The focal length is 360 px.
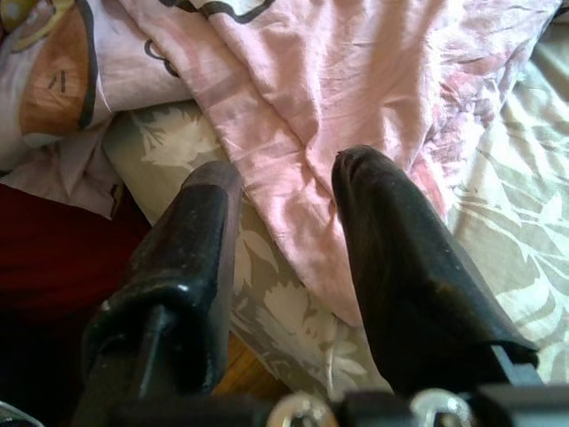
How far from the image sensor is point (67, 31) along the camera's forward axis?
298mm

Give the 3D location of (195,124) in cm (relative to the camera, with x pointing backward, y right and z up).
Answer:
(-30.4, -7.3, 7.4)

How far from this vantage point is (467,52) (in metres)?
0.25

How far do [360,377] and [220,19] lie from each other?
0.29 metres

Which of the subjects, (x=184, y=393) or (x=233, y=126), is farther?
(x=233, y=126)

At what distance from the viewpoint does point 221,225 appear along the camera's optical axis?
0.07 metres

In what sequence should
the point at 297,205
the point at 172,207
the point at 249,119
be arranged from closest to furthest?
the point at 172,207 < the point at 297,205 < the point at 249,119

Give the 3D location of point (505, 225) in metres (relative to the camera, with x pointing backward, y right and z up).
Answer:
(-0.245, 0.156, -0.010)

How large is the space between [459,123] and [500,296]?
120 mm

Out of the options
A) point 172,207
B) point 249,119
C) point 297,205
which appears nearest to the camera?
point 172,207

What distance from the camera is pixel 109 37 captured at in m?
0.30

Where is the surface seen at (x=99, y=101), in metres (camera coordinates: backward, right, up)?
(-0.291, -0.148, 0.089)

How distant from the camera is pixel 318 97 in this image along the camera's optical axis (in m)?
0.27

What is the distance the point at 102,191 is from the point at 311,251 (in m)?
0.27

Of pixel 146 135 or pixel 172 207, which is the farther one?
pixel 146 135

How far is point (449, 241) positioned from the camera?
6.6 cm

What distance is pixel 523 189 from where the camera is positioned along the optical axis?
25.8 cm

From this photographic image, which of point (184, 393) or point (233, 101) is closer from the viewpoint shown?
point (184, 393)

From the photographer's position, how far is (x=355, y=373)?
238mm

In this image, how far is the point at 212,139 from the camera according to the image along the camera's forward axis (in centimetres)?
29.7

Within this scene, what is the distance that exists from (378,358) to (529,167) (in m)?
0.25

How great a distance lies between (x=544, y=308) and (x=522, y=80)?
0.19 metres

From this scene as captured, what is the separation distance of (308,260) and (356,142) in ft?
0.29
